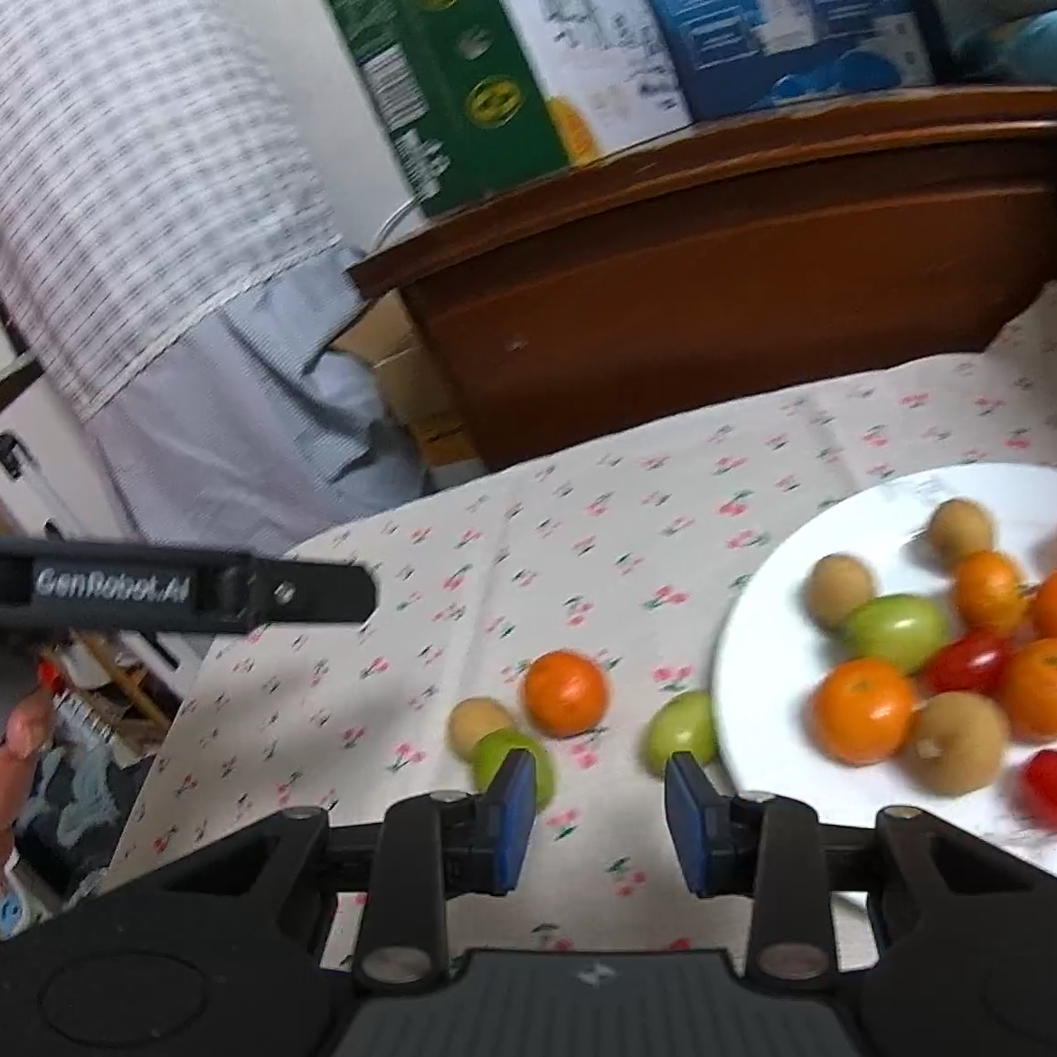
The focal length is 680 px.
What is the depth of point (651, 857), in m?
0.207
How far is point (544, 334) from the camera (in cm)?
42.4
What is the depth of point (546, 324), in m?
0.418
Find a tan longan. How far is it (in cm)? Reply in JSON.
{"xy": [479, 724], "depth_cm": 24.9}
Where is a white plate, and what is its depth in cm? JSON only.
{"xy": [749, 652], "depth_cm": 23.8}
